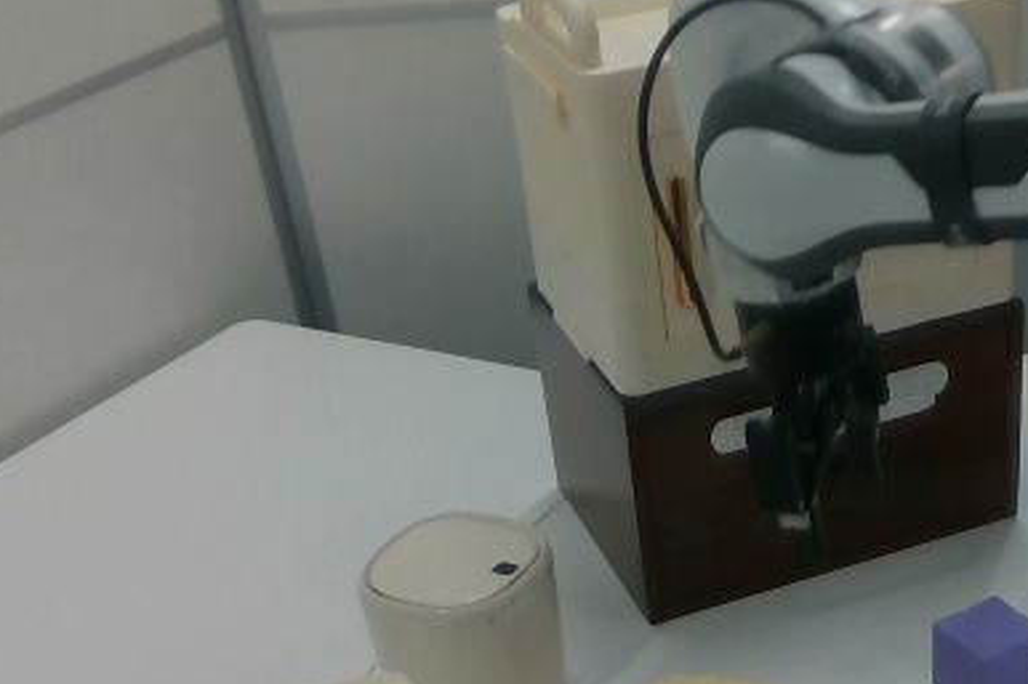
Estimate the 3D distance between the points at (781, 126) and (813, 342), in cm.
20.6
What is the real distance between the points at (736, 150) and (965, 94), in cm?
13.7
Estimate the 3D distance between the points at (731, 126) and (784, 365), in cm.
21.2
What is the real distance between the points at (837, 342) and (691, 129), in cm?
15.1
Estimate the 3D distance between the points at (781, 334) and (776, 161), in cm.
19.5
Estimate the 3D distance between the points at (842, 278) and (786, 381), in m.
0.070
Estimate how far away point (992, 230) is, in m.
0.736
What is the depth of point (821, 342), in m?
0.949
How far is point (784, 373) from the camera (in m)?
0.961
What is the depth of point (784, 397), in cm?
97.1
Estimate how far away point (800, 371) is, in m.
0.957
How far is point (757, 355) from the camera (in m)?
0.968
